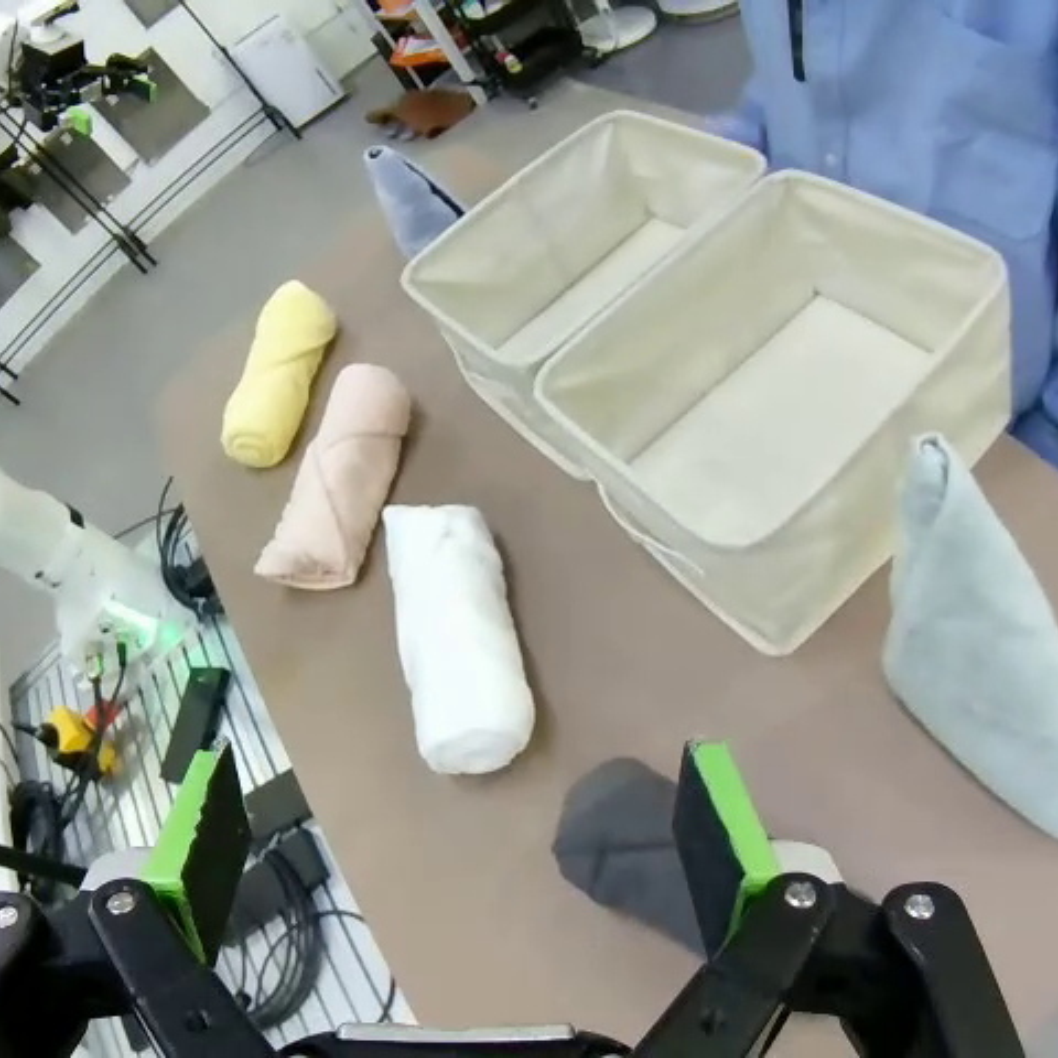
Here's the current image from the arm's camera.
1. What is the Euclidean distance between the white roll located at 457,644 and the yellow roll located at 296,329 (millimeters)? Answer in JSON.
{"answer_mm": 502}
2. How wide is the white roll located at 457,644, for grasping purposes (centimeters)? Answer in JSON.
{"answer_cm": 8.3}
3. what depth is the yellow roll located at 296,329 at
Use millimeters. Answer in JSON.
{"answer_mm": 893}
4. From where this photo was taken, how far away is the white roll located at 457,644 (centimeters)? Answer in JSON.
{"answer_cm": 54.9}
